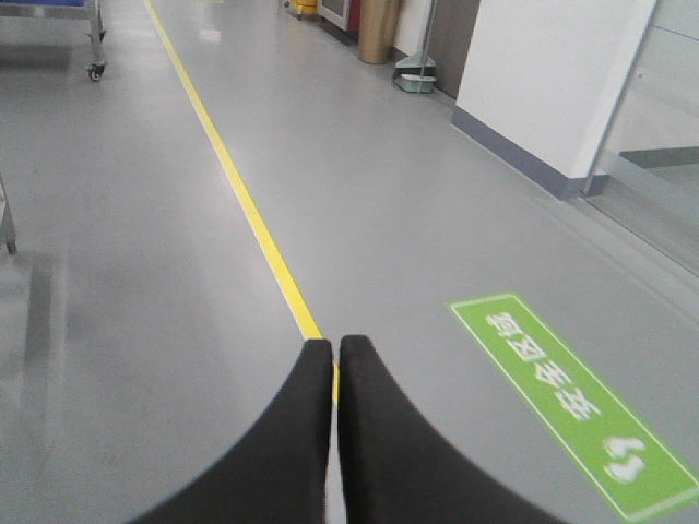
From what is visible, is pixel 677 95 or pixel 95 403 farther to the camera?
pixel 677 95

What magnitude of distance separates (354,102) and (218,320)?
7.016 ft

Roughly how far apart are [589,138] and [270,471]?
2618 mm

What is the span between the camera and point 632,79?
2264 millimetres

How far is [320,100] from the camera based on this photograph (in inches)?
129.73

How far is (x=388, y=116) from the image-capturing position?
10.541 ft

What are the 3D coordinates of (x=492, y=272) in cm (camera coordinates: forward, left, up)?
(195.1, -56.0, -12.5)

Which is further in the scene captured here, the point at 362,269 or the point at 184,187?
the point at 184,187

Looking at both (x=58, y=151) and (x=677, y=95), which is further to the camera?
(x=58, y=151)

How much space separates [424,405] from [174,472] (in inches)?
24.36

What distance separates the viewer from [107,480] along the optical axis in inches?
44.18

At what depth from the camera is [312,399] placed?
89 millimetres

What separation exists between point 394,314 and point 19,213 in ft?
4.44

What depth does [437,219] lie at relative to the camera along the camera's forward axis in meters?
2.22

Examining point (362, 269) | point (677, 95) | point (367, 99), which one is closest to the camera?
point (362, 269)

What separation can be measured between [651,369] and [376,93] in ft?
8.06

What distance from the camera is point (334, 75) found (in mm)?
3787

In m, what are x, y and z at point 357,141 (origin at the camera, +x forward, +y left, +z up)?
(2.836, -0.109, 0.508)

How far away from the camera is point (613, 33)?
2.19m

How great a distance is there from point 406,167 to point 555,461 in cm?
160.3

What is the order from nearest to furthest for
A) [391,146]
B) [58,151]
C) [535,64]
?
1. [58,151]
2. [535,64]
3. [391,146]

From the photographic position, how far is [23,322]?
1473 mm

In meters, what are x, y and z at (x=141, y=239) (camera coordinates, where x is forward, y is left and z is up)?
(1.859, 0.671, -0.006)
